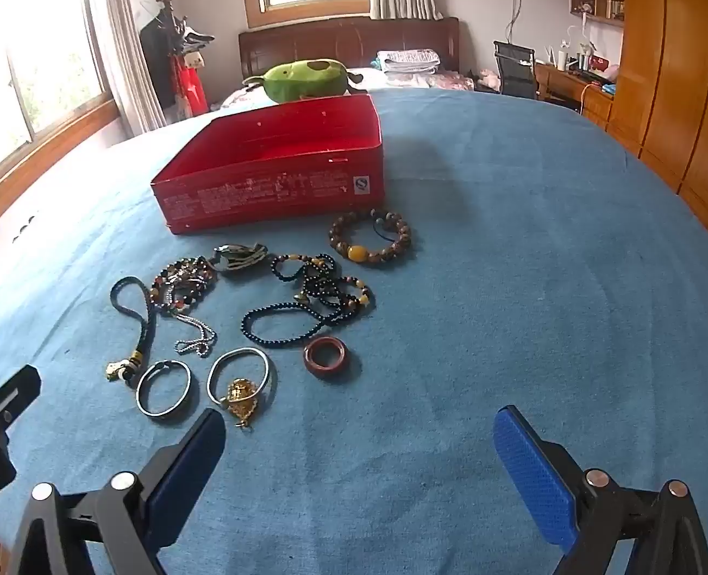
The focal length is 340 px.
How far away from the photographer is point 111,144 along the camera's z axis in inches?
59.15

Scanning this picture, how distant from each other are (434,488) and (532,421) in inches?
2.94

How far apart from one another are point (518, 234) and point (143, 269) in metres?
0.38

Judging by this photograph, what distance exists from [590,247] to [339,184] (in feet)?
0.86

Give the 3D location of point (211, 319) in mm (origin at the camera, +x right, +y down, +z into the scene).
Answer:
(-114, 24, 249)

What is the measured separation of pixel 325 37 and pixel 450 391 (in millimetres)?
2912

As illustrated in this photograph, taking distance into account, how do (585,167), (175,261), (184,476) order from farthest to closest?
1. (585,167)
2. (175,261)
3. (184,476)

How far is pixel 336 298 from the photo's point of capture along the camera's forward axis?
254 millimetres

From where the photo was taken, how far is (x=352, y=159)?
0.29 meters

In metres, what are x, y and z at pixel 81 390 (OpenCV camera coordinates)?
(-0.237, 0.082, 0.206)

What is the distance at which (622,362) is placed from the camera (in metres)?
0.19

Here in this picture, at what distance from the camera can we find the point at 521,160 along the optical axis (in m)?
0.41

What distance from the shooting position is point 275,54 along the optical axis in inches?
88.66

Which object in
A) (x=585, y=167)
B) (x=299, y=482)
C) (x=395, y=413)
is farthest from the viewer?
(x=585, y=167)

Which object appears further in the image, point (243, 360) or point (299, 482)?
point (243, 360)

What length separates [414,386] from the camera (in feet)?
0.65

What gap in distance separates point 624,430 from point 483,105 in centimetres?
67.3

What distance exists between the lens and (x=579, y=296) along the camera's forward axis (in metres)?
0.24

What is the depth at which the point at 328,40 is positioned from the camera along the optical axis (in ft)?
7.16

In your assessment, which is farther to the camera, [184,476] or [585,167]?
[585,167]

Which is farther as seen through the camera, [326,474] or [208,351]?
[208,351]

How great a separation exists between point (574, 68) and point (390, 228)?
3.00m

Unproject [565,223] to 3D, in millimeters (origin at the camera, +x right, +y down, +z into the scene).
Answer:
(228, -73, 305)
